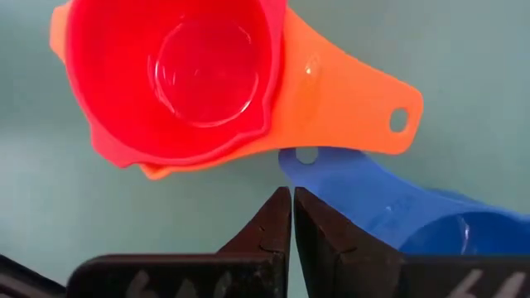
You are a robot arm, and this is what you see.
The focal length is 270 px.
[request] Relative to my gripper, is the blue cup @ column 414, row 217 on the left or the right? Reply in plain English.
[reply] The blue cup @ column 414, row 217 lies to the gripper's right.
